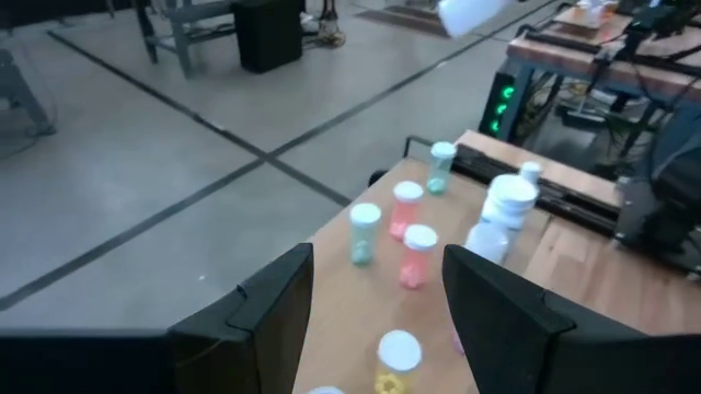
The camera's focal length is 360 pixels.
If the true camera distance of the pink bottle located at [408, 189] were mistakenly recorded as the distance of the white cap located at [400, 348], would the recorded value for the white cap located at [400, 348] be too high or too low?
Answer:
too high
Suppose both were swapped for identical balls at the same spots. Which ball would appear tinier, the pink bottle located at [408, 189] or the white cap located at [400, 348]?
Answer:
the pink bottle
